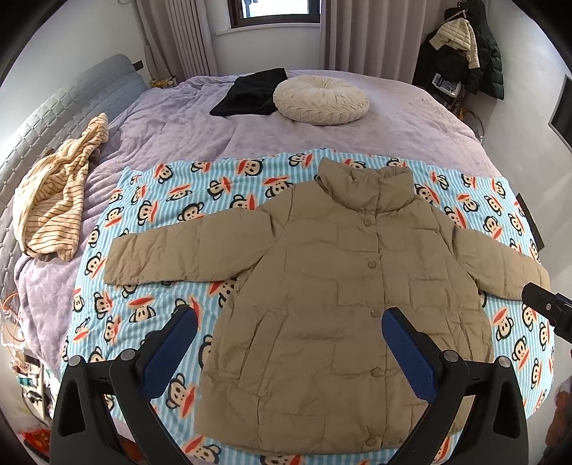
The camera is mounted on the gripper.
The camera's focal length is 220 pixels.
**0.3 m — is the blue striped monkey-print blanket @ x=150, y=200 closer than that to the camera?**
no

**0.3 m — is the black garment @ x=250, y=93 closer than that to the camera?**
no

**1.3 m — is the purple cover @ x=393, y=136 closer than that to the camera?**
yes

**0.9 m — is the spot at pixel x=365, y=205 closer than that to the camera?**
yes

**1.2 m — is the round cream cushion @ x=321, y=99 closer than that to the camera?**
yes

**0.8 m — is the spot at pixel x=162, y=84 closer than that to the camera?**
no

